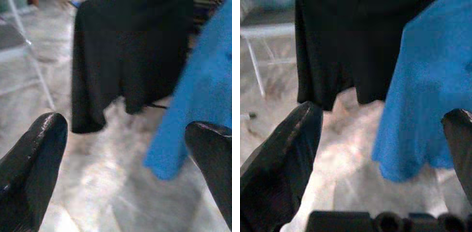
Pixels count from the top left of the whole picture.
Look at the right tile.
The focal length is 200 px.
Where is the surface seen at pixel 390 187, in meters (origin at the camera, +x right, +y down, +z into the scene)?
(0.149, 0.310, 0.849)

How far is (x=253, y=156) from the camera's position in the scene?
0.219 ft

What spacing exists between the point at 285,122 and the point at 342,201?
0.812 metres

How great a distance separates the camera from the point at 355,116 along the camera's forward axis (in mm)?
1093

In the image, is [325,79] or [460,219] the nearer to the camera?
[460,219]

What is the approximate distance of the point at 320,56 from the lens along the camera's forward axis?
50.3cm

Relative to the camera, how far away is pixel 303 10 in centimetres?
43.2

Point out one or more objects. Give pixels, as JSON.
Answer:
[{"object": "black garment", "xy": [349, 48]}, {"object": "blue garment", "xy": [445, 92]}]

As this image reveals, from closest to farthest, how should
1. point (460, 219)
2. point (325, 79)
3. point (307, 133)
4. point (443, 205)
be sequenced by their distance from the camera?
point (460, 219)
point (307, 133)
point (325, 79)
point (443, 205)

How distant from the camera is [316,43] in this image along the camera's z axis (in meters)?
0.481

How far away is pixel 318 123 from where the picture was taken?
0.093 meters

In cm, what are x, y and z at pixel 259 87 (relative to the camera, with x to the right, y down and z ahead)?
(-55.1, -16.6, 116.2)

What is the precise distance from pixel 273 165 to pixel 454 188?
0.952 m

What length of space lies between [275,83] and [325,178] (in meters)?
0.726

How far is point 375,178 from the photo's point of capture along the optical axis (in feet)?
2.863

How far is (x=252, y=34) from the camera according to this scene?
90.7 centimetres

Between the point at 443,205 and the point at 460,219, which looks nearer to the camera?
the point at 460,219
